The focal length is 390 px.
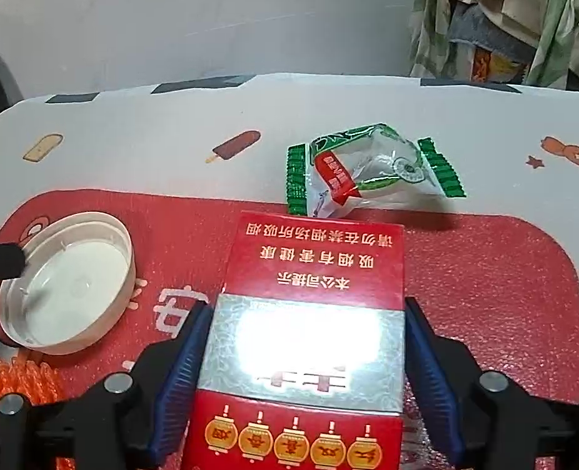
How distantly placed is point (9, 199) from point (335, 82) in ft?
1.00

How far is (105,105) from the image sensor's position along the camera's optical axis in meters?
0.36

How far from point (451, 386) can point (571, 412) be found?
0.03 metres

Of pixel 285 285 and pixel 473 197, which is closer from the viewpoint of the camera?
pixel 285 285

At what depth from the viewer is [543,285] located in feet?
0.48

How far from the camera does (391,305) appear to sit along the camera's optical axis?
106mm

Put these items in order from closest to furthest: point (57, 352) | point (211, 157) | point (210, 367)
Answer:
1. point (210, 367)
2. point (57, 352)
3. point (211, 157)

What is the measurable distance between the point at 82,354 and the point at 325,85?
0.27 meters

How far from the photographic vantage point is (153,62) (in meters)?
0.93

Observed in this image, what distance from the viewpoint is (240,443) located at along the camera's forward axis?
8.7 centimetres

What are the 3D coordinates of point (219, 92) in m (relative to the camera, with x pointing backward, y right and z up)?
(-0.329, -0.064, 0.129)

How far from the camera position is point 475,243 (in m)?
0.17

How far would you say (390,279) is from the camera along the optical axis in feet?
0.36

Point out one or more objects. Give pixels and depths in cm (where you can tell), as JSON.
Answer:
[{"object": "green wrapper", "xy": [362, 172], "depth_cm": 18.4}, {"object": "white lid", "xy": [68, 282], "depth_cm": 19.2}, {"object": "red box", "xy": [306, 344], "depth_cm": 10.2}, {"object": "orange net", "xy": [5, 394]}]

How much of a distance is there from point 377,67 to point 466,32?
36.4cm

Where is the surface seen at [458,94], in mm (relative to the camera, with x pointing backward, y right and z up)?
(-268, 133, 110)

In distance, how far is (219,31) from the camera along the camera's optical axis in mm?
874
